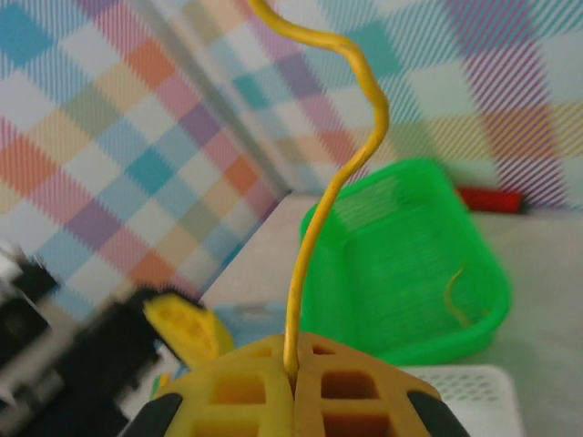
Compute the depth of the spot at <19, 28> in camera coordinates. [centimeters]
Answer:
Approximately 68 cm
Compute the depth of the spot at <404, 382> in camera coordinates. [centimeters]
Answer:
Approximately 7 cm
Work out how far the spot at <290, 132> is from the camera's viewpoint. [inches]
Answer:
Approximately 34 in
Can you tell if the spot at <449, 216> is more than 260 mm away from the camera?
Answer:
Yes
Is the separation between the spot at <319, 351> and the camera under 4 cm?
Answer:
No
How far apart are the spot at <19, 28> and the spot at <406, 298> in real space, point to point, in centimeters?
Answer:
Approximately 86 cm
